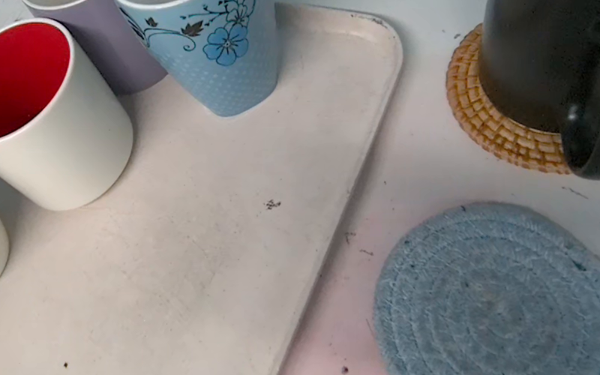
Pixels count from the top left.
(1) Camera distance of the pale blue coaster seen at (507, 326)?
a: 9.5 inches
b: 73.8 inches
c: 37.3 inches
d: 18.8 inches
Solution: a
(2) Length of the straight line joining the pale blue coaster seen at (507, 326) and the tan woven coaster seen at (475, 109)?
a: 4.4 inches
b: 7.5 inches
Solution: a
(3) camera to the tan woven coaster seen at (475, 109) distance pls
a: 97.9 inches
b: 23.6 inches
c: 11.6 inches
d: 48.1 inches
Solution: c
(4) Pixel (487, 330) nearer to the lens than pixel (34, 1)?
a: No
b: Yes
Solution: b
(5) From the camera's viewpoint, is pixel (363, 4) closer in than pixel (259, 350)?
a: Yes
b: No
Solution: b
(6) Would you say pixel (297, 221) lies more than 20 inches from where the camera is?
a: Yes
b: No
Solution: b
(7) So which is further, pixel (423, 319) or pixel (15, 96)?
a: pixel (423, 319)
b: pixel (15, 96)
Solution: b
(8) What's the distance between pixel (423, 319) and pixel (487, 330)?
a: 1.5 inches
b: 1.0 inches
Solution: b
